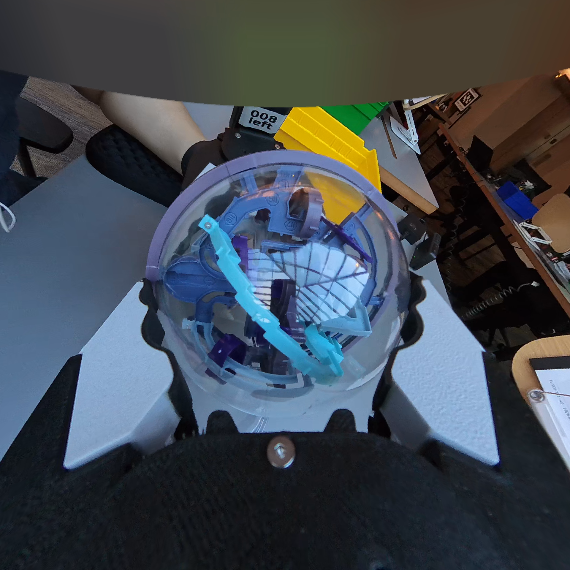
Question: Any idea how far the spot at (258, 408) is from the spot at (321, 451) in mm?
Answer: 93

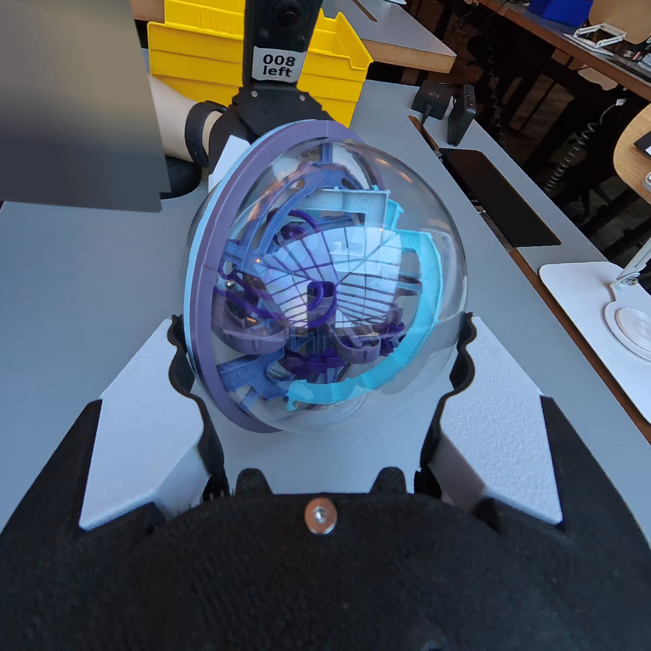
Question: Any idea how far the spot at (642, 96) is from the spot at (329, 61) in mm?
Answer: 1552

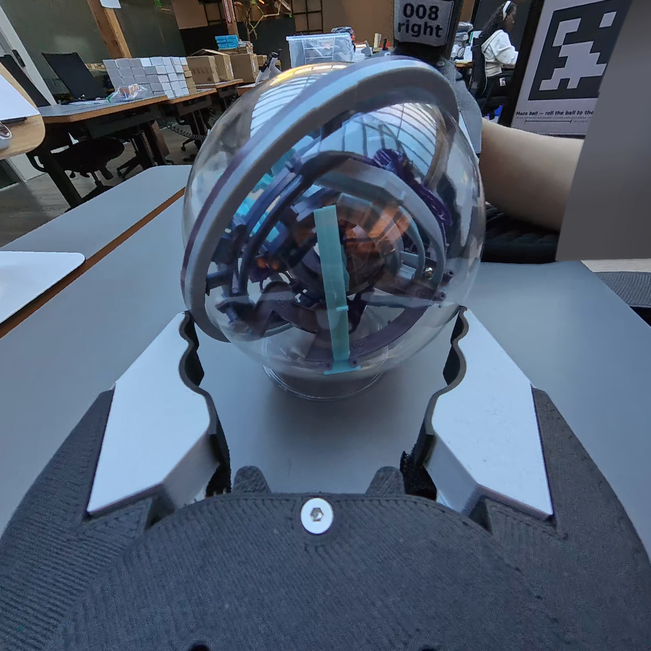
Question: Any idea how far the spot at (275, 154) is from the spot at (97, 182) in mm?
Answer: 3248

